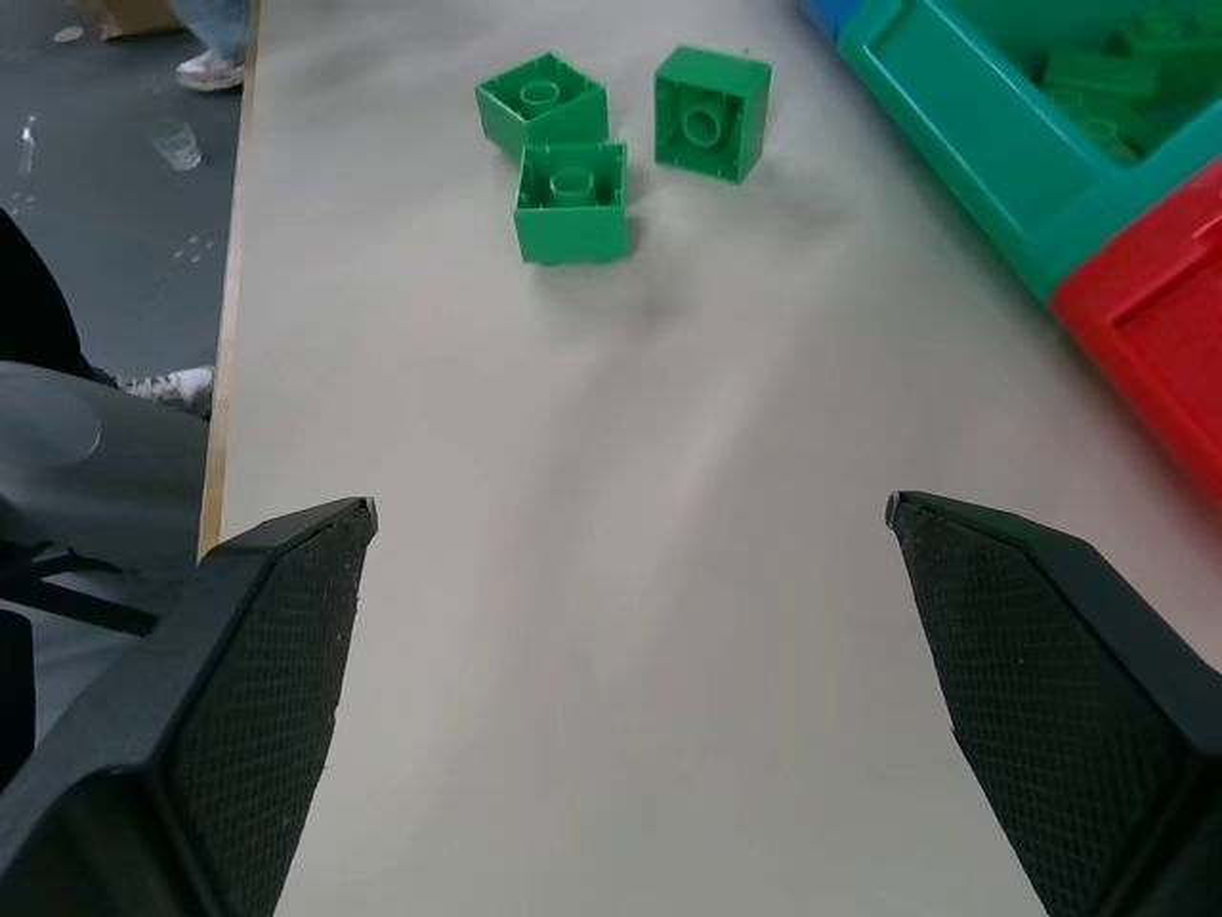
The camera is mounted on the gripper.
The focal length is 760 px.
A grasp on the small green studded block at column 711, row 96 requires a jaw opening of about 3.7 centimetres.
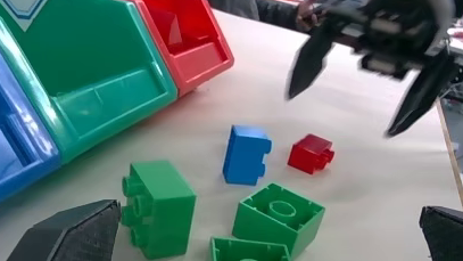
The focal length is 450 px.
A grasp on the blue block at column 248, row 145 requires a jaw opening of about 2.2 centimetres.
